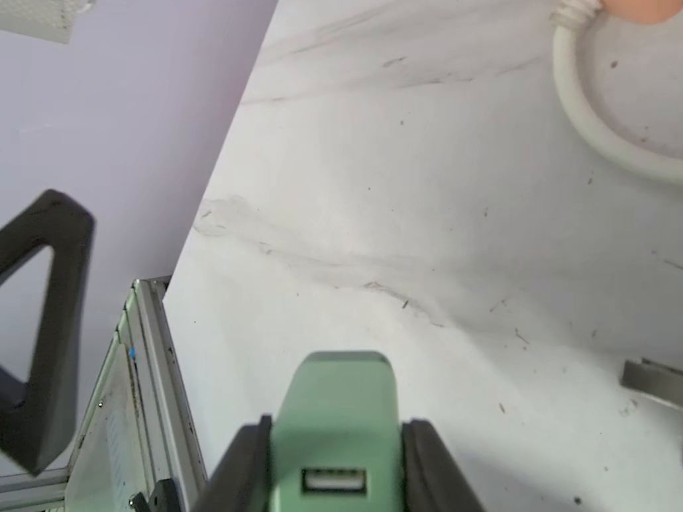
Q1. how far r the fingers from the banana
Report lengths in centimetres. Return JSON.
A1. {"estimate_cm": null}

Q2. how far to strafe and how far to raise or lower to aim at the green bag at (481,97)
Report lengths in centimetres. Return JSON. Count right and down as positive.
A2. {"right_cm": null, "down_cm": null}

Q3. Gripper frame: the mint-green USB plug at (340,389)'s up/down offset from the tool axis in centimetres? Return JSON. Positive means down.
A3. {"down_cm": -0.9}

